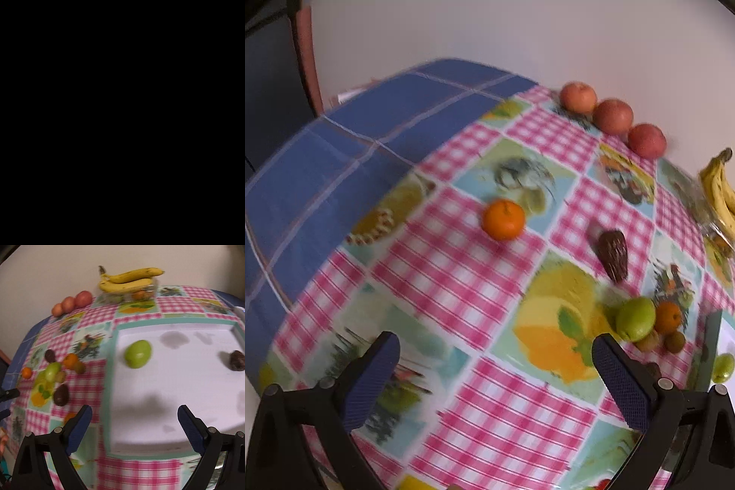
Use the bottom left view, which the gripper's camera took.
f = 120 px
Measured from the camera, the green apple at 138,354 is 7 inches away.
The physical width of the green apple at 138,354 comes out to 2 inches.
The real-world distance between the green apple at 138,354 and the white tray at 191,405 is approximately 4 inches.
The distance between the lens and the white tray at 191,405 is 6 inches.
